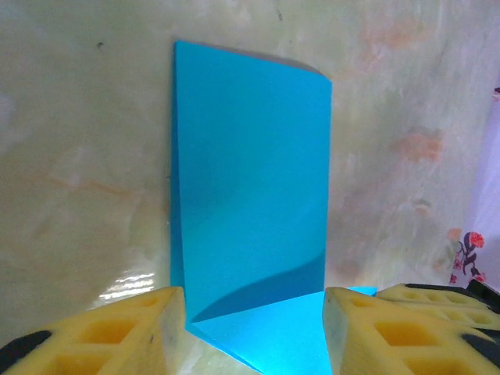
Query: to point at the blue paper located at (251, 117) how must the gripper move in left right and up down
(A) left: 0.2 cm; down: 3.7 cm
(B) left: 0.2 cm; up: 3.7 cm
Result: B
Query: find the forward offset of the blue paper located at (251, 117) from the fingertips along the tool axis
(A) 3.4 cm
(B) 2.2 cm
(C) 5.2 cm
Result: C
